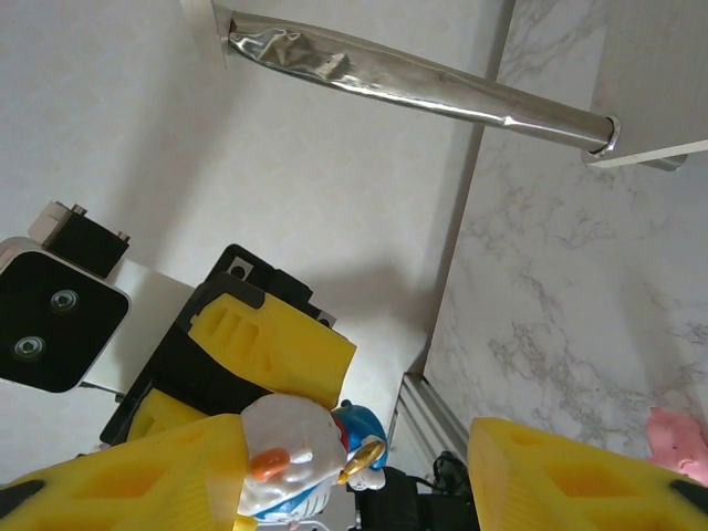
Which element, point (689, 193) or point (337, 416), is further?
point (689, 193)

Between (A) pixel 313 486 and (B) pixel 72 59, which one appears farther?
(B) pixel 72 59

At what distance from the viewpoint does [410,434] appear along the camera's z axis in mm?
719

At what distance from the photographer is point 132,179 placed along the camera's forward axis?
0.637 metres

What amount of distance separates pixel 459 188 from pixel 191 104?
445 mm

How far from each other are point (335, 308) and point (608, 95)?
51.6 centimetres

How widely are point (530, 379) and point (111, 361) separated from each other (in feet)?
1.327

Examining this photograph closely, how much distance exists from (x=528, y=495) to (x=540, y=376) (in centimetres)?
41.5

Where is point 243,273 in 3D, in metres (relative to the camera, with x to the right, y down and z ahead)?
(-0.047, 0.002, 0.188)

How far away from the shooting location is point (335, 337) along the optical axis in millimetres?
131

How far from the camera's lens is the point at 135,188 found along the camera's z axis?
64.1 cm

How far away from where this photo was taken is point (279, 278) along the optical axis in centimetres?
19.3

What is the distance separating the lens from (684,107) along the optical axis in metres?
0.257

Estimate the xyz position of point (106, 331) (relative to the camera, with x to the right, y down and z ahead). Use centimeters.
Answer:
(-9.1, 2.3, 16.0)

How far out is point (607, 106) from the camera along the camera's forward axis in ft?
1.042

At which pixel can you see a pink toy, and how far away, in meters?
(680, 436), 0.270 meters

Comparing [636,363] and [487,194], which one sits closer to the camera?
[636,363]

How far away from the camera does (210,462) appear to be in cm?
7.4
